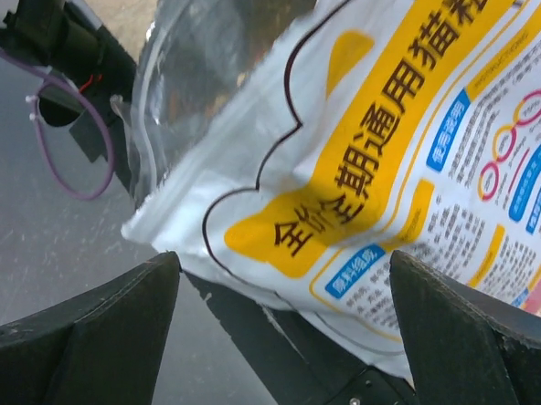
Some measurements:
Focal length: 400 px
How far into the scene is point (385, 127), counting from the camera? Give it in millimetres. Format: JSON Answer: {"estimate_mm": 147}
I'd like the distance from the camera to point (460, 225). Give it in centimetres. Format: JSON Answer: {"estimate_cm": 17.5}
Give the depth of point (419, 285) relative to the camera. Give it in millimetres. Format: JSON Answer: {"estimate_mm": 113}
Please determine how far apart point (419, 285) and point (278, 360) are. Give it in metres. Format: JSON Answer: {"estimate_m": 0.318}
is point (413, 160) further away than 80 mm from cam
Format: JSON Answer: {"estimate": true}
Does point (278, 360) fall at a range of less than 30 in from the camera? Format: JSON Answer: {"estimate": true}
